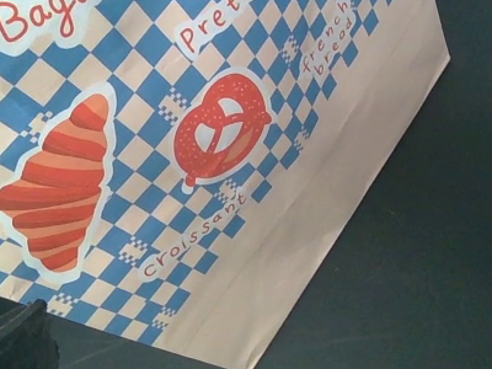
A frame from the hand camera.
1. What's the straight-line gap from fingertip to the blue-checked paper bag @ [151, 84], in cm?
The gap is 11.6 cm.
